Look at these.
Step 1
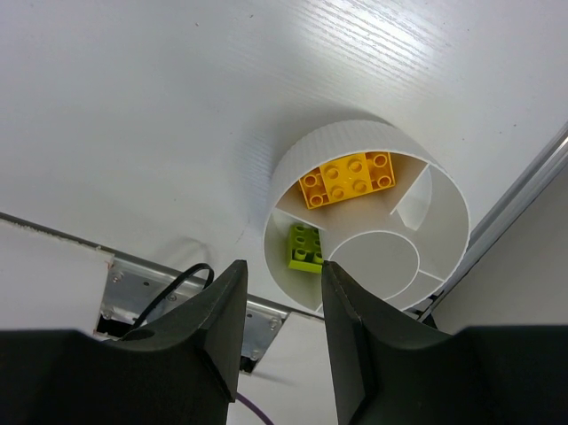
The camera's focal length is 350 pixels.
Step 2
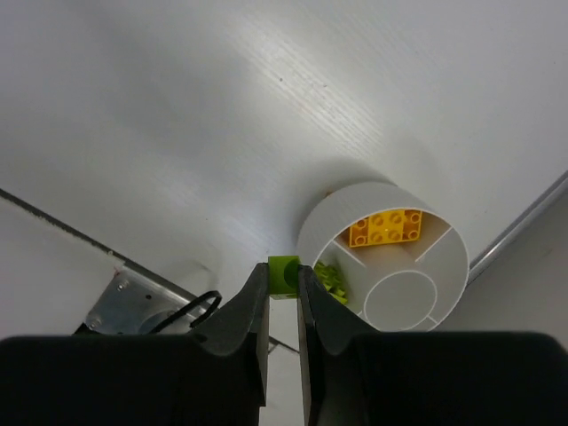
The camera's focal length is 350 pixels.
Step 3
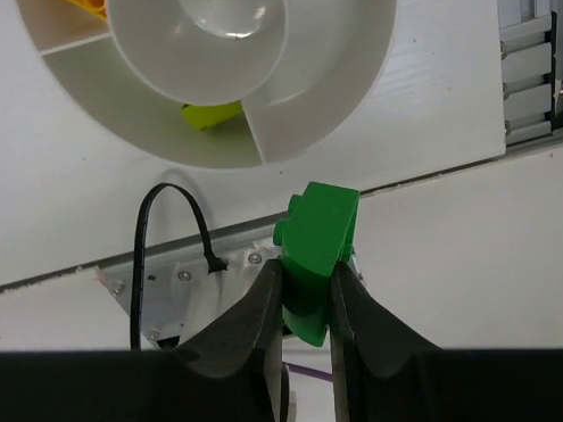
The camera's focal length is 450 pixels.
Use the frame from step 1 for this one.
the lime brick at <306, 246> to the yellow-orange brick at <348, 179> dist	0.080 m.
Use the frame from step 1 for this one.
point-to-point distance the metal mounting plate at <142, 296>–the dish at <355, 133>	0.286 m.
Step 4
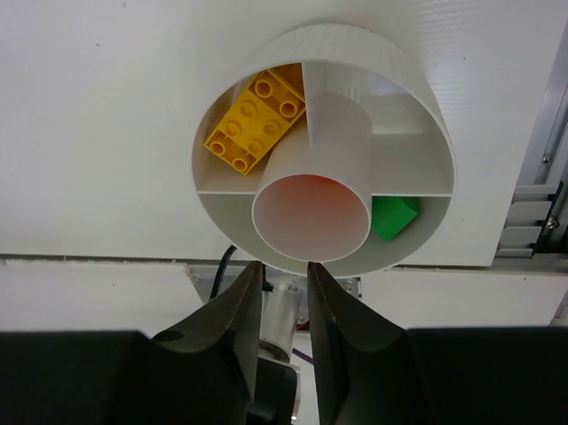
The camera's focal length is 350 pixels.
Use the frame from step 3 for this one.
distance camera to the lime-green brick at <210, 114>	0.225 m.
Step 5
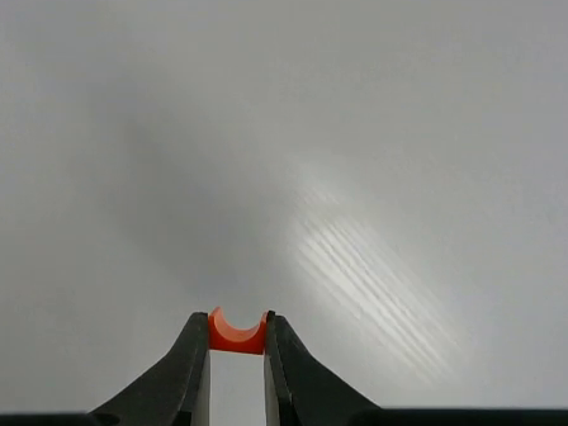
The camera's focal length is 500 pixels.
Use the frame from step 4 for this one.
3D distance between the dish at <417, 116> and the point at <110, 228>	0.351 m.
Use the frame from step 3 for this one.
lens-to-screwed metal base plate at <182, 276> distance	0.349 m.
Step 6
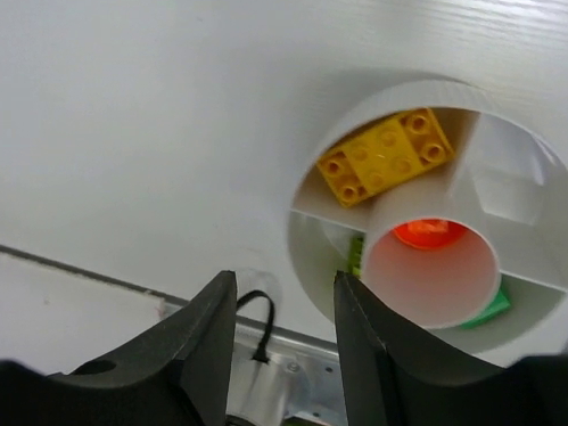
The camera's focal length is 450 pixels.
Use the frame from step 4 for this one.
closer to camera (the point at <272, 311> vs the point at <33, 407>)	The point at <33, 407>.
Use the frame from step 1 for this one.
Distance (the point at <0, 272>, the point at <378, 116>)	0.421 m.
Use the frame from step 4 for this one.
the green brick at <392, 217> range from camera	0.227 m.
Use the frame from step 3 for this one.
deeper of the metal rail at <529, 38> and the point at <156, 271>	The point at <156, 271>.
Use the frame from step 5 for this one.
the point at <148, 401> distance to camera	0.079 m.
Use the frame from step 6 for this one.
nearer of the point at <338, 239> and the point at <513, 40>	The point at <513, 40>.
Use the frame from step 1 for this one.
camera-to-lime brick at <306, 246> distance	0.297 m.
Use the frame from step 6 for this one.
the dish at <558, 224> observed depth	0.239 m.
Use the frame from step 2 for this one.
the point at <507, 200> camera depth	0.398 m.
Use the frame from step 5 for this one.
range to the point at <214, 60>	0.353 m.
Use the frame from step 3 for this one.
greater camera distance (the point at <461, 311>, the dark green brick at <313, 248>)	The point at <461, 311>.
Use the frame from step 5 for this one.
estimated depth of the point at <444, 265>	0.356 m.
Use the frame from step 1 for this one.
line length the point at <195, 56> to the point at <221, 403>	0.257 m.
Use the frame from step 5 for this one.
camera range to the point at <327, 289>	0.355 m.
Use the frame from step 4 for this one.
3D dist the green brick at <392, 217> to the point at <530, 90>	0.126 m.
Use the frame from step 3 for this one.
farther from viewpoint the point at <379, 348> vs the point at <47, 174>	The point at <47, 174>.
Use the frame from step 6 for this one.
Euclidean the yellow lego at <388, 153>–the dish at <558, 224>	0.104 m.
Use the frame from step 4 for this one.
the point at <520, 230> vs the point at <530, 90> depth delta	0.097 m.
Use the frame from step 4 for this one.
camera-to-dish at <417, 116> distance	0.227 m.
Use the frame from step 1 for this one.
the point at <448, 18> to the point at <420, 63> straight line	0.035 m.
